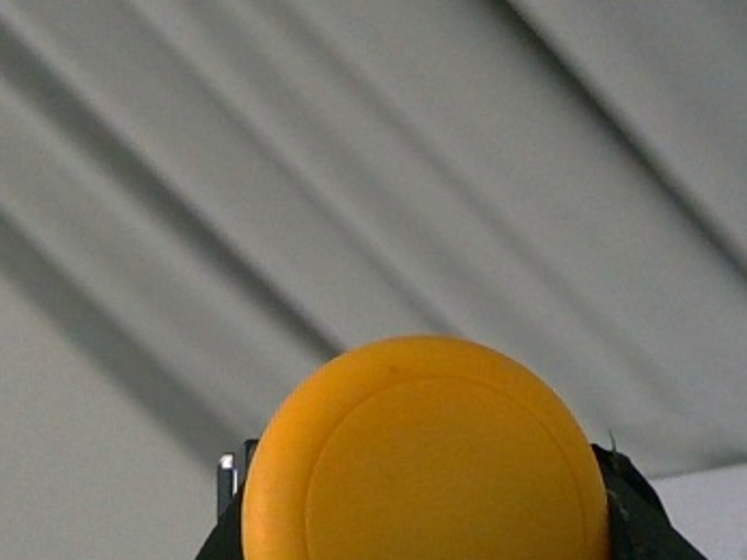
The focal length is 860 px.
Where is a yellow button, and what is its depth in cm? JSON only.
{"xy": [429, 505], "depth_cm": 8.1}
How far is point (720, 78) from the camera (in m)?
0.385
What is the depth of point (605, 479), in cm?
9.3
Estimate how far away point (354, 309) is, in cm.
67.1
